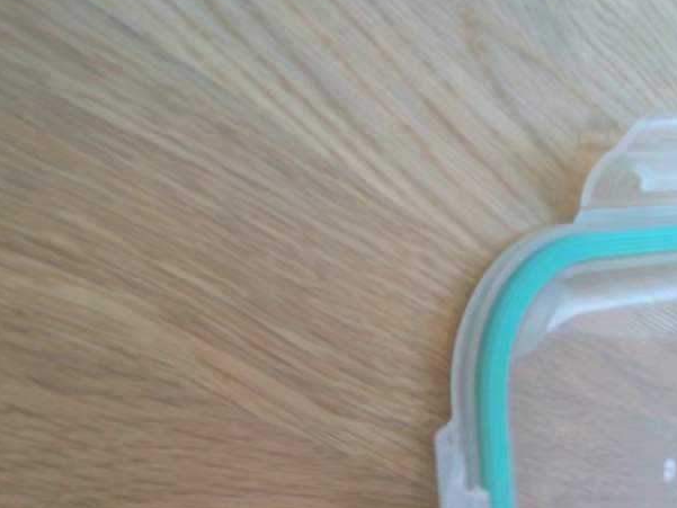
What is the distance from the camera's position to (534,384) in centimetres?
16.2

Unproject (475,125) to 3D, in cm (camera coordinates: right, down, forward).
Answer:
(3.1, -2.9, 15.4)

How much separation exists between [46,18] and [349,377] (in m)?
0.084

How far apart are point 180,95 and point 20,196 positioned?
3.2 centimetres

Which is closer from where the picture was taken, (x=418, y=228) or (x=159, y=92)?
(x=159, y=92)

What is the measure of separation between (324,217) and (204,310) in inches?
1.20

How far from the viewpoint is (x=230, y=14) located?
126 millimetres

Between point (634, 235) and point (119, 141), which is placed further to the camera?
point (634, 235)

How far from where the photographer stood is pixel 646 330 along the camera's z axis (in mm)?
183

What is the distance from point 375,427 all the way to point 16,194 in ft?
0.264

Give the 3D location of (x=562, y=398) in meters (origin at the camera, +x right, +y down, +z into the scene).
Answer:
(0.056, 0.036, 0.167)

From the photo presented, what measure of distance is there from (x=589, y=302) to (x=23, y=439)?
0.132 metres

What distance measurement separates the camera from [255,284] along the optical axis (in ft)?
0.418

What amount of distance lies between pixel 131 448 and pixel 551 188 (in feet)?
0.368

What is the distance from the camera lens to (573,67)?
0.170m

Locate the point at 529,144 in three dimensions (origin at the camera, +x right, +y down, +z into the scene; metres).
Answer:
(0.046, -0.026, 0.162)

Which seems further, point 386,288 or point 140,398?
point 386,288

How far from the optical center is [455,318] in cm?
15.1

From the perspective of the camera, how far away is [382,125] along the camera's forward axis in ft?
0.466

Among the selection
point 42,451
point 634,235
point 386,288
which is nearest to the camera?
point 42,451

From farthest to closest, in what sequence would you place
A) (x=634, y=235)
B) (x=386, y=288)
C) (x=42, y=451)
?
(x=634, y=235)
(x=386, y=288)
(x=42, y=451)

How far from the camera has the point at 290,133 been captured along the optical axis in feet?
0.431

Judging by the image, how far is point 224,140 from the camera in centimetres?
12.5
